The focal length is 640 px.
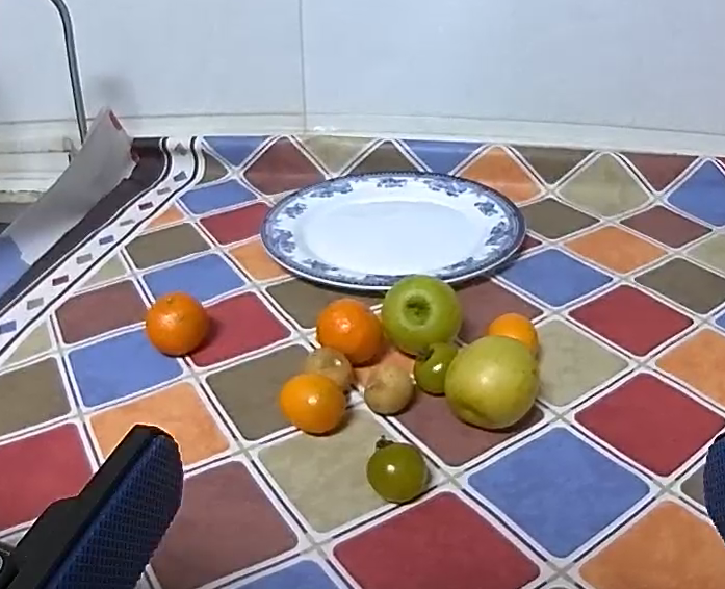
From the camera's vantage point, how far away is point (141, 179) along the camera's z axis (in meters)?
0.678

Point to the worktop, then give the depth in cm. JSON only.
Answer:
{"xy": [641, 386], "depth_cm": 36.4}

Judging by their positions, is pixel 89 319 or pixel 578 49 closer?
pixel 89 319

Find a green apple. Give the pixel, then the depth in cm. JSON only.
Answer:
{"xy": [420, 312], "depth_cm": 38.3}

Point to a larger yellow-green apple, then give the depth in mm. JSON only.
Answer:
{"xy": [491, 380], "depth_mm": 323}

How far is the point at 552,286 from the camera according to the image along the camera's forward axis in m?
0.468

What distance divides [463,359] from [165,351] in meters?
0.195

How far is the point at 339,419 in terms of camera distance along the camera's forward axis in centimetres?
34.4

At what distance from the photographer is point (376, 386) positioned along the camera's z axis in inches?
13.80

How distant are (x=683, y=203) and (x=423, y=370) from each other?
0.377 meters

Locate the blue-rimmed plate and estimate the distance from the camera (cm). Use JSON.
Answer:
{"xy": [395, 230], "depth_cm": 54.9}

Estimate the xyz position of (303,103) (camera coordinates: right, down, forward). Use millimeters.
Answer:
(-66, -201, 662)

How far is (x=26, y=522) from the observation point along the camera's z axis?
0.287 m

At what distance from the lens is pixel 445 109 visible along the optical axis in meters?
0.638

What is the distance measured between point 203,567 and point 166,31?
1.870 feet

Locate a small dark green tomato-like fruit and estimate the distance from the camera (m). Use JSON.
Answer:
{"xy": [398, 471], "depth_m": 0.296}

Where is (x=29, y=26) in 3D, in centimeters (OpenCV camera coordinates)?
(-42.0, -31.4, 66.4)

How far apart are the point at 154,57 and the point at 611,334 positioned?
1.828 ft

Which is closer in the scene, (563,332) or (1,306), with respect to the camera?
(563,332)

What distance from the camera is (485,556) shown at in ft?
0.890

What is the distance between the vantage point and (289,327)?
0.436 meters

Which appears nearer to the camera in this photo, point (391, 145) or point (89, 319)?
point (89, 319)
